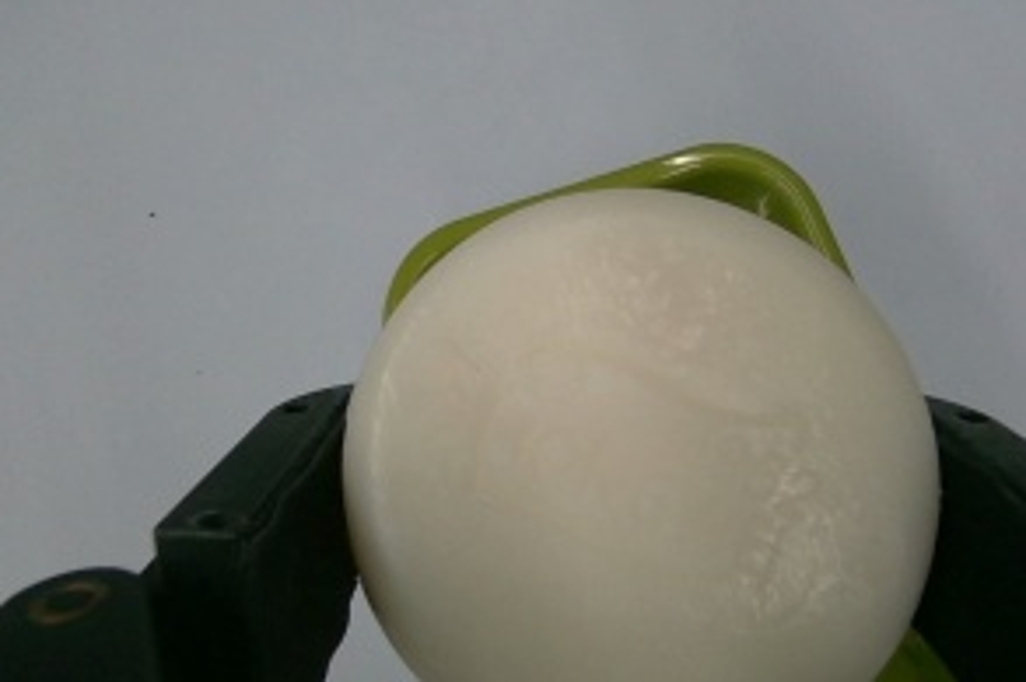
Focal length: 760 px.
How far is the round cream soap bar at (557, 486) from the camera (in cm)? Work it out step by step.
True size ≈ 5.9 cm
Endpoints: (344, 486), (936, 486)
Apparent size = 936 - 344 = 592 px
Depth = focal length · true size / apparent size = 760 · 5.9 / 592 = 7.6 cm
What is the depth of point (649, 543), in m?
0.072
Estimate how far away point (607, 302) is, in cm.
7.5
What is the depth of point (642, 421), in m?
0.073
